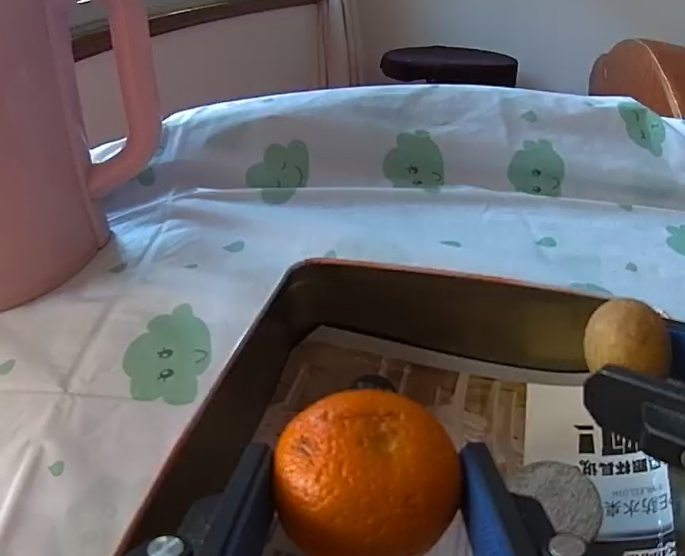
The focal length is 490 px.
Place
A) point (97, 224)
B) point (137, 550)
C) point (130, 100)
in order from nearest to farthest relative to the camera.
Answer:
point (137, 550) < point (130, 100) < point (97, 224)

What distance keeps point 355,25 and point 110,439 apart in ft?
7.706

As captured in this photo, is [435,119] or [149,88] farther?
[435,119]

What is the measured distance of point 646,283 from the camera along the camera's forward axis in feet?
0.792

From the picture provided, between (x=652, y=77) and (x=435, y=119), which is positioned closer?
(x=435, y=119)

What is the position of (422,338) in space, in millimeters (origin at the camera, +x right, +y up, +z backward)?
(33, -25, -200)

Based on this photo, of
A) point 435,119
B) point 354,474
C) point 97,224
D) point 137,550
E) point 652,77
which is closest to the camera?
point 137,550

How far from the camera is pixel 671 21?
5.660 ft

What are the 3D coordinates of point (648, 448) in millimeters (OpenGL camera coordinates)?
(74, -39, -94)

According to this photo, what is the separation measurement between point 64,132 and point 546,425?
31.2cm

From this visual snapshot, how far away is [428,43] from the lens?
7.417 feet

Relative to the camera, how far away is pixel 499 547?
0.074 metres

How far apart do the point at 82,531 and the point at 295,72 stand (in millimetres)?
2136

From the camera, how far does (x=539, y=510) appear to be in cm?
8.4

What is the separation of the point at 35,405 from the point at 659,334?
0.823ft

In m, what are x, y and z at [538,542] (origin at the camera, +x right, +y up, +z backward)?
(0.035, -0.047, -0.073)

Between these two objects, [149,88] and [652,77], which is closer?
[149,88]

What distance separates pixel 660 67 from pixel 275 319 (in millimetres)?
1453

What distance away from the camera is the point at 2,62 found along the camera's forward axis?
208 mm

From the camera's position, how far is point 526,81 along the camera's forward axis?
2.203 m

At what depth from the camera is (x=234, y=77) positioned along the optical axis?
162.9 centimetres

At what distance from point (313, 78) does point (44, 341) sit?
2179 mm

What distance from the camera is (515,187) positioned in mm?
338
